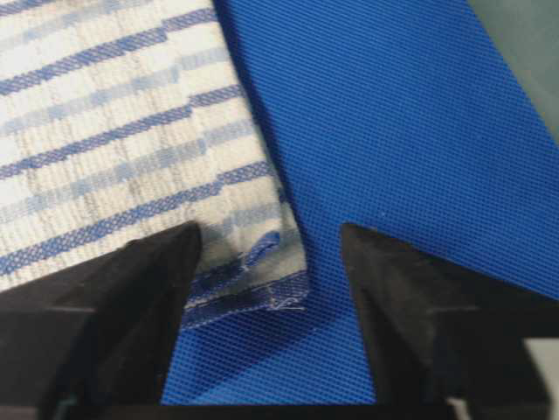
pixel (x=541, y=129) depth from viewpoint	0.19 m
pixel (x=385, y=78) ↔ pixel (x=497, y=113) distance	0.04 m
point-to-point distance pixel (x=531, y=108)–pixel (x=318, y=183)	0.08 m
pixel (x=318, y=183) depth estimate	0.18 m
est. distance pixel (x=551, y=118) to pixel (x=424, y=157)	0.05 m
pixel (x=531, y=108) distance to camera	0.19 m
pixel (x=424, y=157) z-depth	0.18 m
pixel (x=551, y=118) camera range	0.19 m
